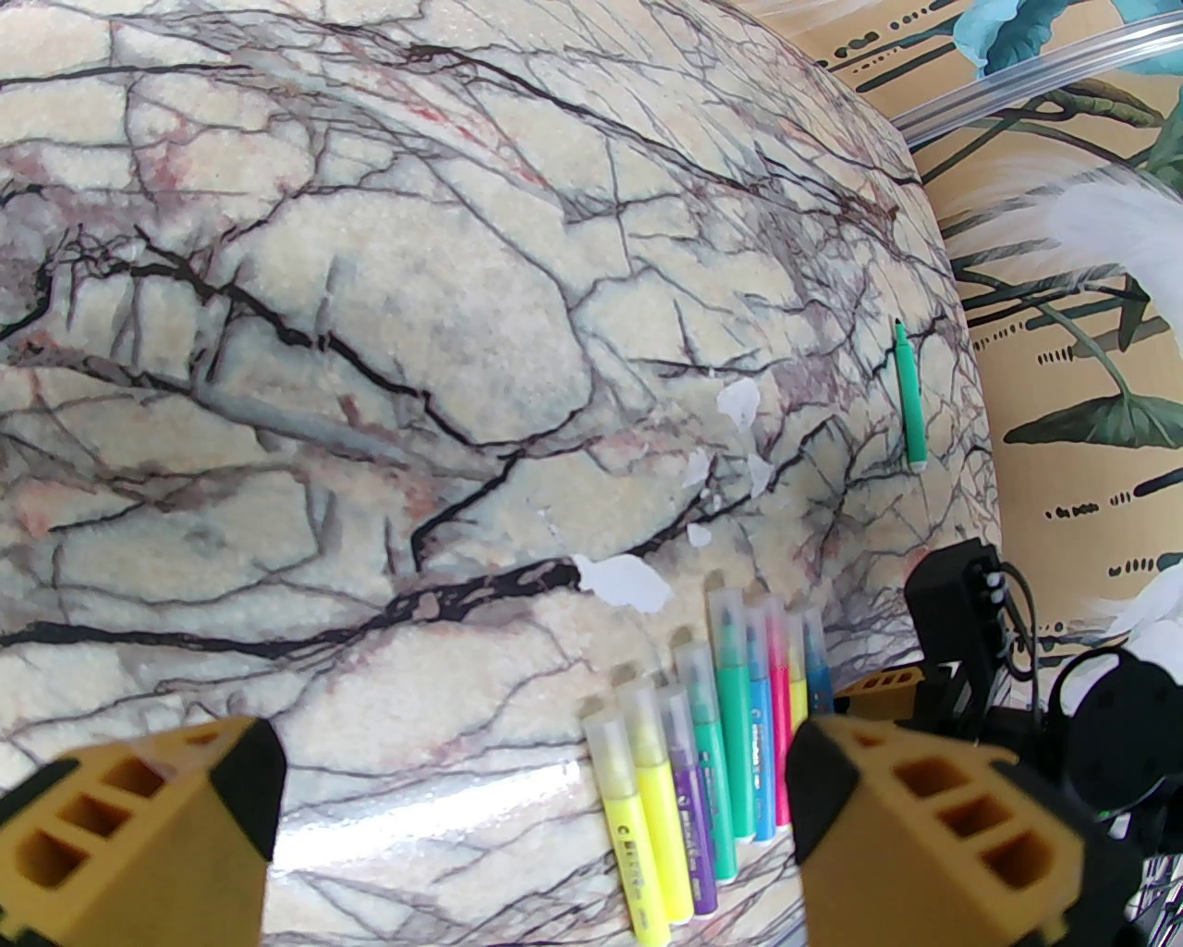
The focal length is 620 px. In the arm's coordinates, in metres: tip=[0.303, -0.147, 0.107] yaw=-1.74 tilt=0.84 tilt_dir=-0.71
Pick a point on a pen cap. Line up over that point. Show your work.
Pen cap: pixel (605, 731)
Going straight down, the gripper lands at: (345, 666)
Error right in the image ≈ 0.095 m
Error up in the image ≈ -0.030 m
Image right, in the arm's axes = (cos(yaw), sin(yaw)) = (cos(-1.74), sin(-1.74)) = (-0.168, -0.986)
Image up, in the arm's axes = (-sin(yaw), cos(yaw)) = (0.986, -0.168)
Move = error right × image right + error up × image up = 0.095 × (-0.168, -0.986) + (-0.030) × (0.986, -0.168) = (-0.046, -0.089) m
Target = tip + move = (0.303, -0.147) + (-0.046, -0.089) = (0.257, -0.236) m
Length of the move = √((-0.046)² + (-0.089)²) = 0.100 m
Lined up before the move (within 0.02 m)? 0.100 ≥ 0.02, so no
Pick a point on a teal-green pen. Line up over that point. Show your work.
Teal-green pen: pixel (906, 360)
Going straight down, the gripper lands at: (345, 666)
Error right in the image ≈ 0.402 m
Error up in the image ≈ 0.182 m
Image right, in the arm's axes = (cos(yaw), sin(yaw)) = (cos(-1.74), sin(-1.74)) = (-0.168, -0.986)
Image up, in the arm's axes = (-sin(yaw), cos(yaw)) = (0.986, -0.168)
Move = error right × image right + error up × image up = 0.402 × (-0.168, -0.986) + 0.182 × (0.986, -0.168) = (0.112, -0.427) m
Target = tip + move = (0.303, -0.147) + (0.112, -0.427) = (0.415, -0.574) m
Length of the move = √(0.112² + (-0.427)²) = 0.441 m
Lined up before the move (within 0.02 m)? 0.441 ≥ 0.02, so no
